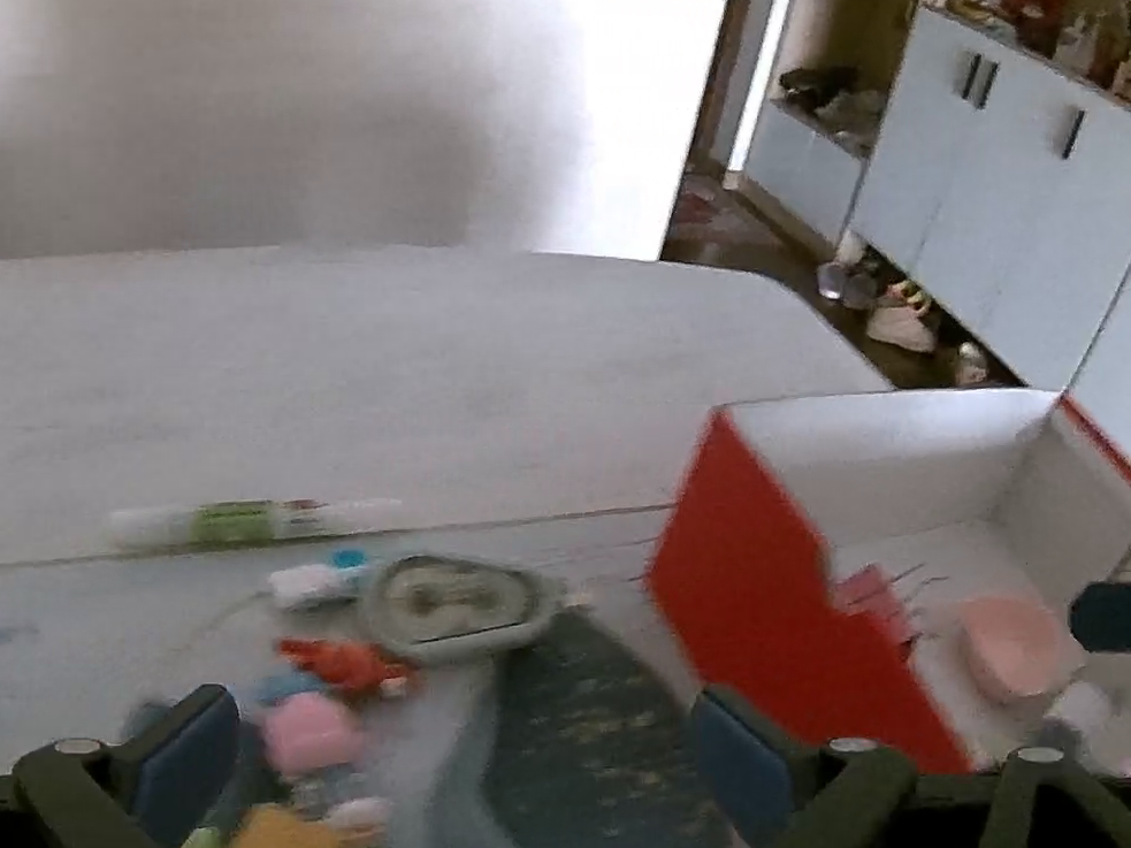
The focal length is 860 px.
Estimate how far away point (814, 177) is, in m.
2.610
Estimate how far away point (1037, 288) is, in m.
1.789
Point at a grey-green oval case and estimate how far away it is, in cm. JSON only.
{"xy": [427, 610], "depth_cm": 35.2}
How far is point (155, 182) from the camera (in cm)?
113.8
